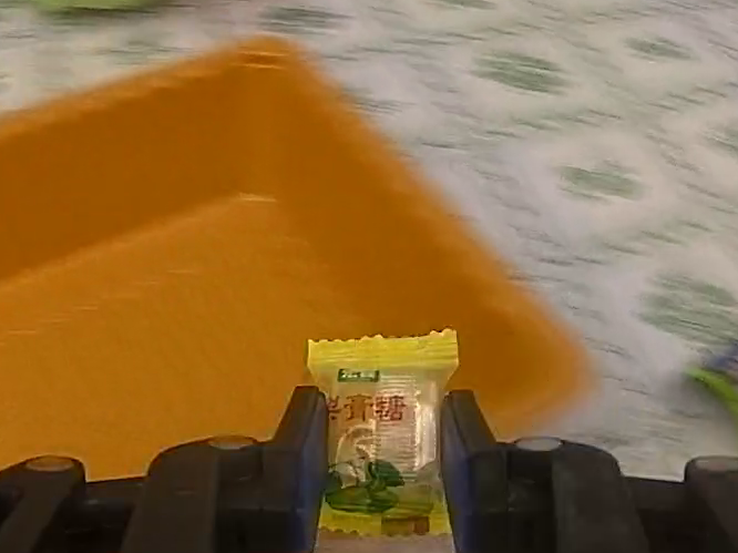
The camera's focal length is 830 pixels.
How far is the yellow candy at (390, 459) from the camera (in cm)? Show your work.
Real size ≈ 3.5 cm
Edge pixels: (380, 336), (397, 536)
Size in the image = √((397 − 380)² + (536 − 336)²) = 201 px
Distance = focal length × real size / size in the image = 830 × 3.5 / 201 = 14.5 cm
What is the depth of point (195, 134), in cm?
35.4
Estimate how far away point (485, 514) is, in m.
0.10
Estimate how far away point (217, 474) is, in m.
0.10
